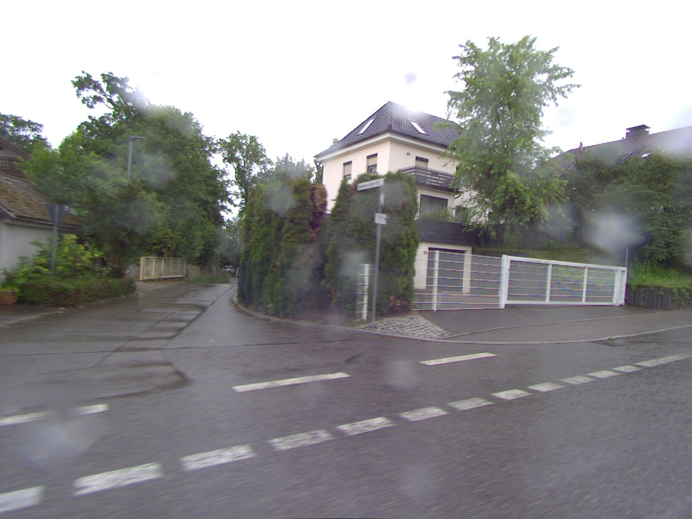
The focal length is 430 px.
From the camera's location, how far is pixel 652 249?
51.3 ft

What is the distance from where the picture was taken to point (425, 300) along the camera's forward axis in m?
10.5

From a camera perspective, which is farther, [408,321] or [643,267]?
[643,267]

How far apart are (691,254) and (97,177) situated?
848 inches

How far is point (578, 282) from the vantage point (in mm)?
14049

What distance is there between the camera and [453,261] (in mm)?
10889

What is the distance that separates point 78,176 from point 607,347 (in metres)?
18.4

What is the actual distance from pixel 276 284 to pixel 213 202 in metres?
30.2

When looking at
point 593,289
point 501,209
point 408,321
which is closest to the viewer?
point 408,321

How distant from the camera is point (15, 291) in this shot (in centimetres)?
1139

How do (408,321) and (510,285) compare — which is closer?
(408,321)

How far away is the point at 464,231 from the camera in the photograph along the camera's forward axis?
22.0 m

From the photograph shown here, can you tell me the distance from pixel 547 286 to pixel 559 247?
7973 millimetres

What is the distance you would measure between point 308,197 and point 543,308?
7.24 m

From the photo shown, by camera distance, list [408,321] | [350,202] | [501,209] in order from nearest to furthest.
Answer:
[408,321] → [350,202] → [501,209]

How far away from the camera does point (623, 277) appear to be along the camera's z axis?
15638 millimetres

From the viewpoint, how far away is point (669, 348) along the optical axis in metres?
8.10

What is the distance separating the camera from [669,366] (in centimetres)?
639

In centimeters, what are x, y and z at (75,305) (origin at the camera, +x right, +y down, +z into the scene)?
(-778, 128, 1216)

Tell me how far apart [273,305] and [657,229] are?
14.5m

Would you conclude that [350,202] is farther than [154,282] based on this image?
No

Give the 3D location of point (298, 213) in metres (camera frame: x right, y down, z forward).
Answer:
(-1.14, -1.07, 10.27)

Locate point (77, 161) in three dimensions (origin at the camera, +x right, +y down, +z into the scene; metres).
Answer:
(-10.85, -3.78, 17.12)
